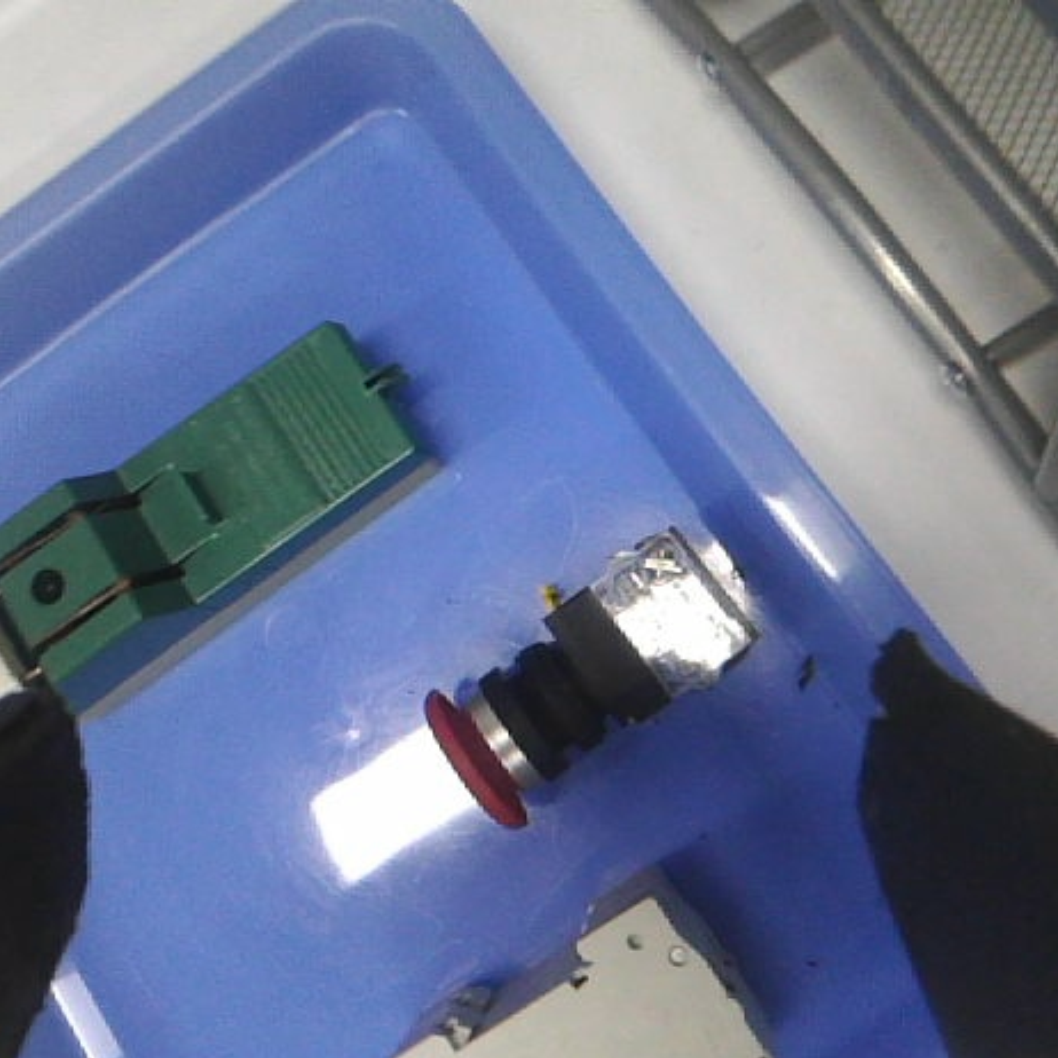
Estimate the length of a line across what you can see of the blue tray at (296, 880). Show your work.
Physical size ≈ 23.4 cm
Opposite edges: (64, 973), (775, 428)
Apparent size = √((775 − 64)² + (973 − 428)²) = 896 px
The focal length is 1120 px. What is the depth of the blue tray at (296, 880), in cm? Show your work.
Distance = focal length × physical size / apparent size = 1120 × 23.4 / 896 = 29.2 cm
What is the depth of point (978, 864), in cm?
9.2
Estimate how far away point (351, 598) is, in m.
0.302
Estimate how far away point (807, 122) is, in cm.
29.6
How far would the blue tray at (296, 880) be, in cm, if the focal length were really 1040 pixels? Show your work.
Distance = focal length × physical size / apparent size = 1040 × 23.4 / 896 = 27.2 cm
